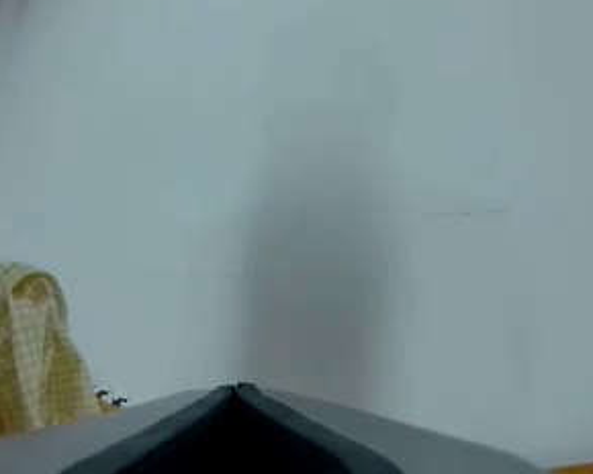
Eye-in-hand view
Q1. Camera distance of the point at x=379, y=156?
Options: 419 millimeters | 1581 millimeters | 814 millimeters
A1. 419 millimeters

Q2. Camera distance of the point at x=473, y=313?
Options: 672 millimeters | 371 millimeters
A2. 371 millimeters

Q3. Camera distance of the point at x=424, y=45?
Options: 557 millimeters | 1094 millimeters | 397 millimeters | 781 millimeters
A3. 397 millimeters

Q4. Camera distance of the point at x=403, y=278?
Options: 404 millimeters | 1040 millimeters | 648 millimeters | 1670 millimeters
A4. 404 millimeters

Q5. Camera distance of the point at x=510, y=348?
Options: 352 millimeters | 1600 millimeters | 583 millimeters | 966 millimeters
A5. 352 millimeters

